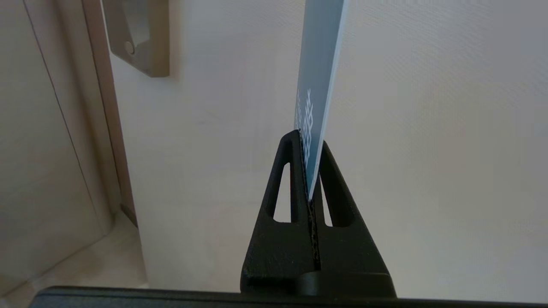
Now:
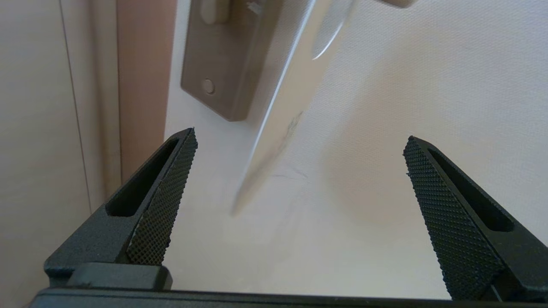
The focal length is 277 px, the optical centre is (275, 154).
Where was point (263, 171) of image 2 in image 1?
[192, 121]
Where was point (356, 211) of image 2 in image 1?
[261, 146]
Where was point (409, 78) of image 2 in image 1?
[263, 17]
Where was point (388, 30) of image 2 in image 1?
out of view
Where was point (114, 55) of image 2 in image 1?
[89, 38]
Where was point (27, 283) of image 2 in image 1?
[42, 252]
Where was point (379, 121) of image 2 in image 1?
[255, 60]
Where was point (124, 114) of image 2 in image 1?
[108, 95]
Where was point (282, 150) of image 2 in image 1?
[200, 99]
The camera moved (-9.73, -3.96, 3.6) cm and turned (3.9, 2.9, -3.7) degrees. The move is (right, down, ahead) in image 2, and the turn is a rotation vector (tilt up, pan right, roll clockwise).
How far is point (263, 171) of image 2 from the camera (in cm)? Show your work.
Match in image 1: (192, 121)
Lens distortion: small
Corrected for the turn = (192, 121) rotated by (-3.9, -2.9, 3.7) degrees = (179, 134)
Disparity in x = 179 - 263 = -84 px
Pixels from centre = 179 - 275 = -96 px
Depth = (focal length * move right - pixels from centre * move ahead) / disparity = (277 * (-9.73) - (-96) * 3.6) / (-84) = (-2695.21 - (-345.6)) / (-84) = -2349.61 / (-84) = 28.0 cm
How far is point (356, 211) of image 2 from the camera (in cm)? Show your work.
Match in image 1: (261, 146)
Lens distortion: small
Corrected for the turn = (261, 146) rotated by (-3.9, -2.9, 3.7) degrees = (247, 164)
Disparity in x = 247 - 356 = -109 px
Pixels from centre = 247 - 275 = -28 px
Depth = (focal length * move right - pixels from centre * move ahead) / disparity = (277 * (-9.73) - (-28) * 3.6) / (-109) = (-2695.21 - (-100.8)) / (-109) = -2594.41 / (-109) = 23.8 cm
